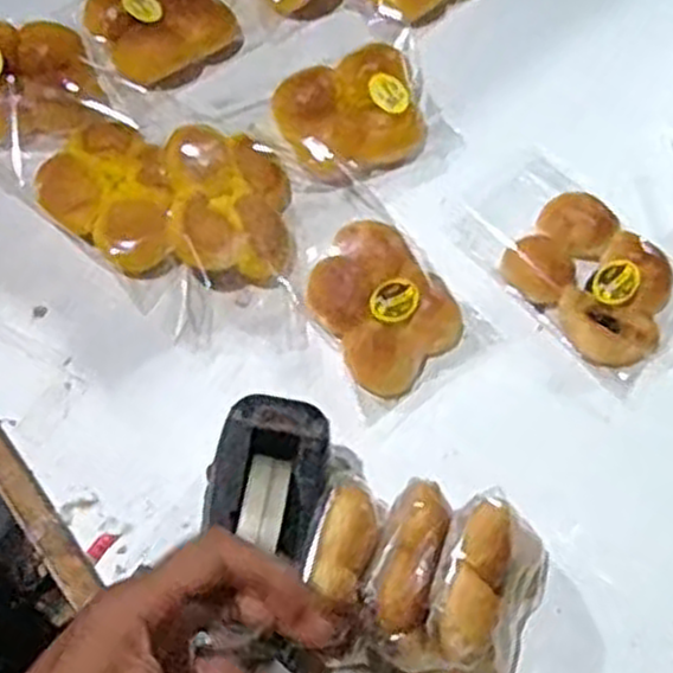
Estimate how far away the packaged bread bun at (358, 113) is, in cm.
77.9
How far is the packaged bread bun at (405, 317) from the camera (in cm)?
71.1
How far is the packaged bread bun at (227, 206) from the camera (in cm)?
72.1
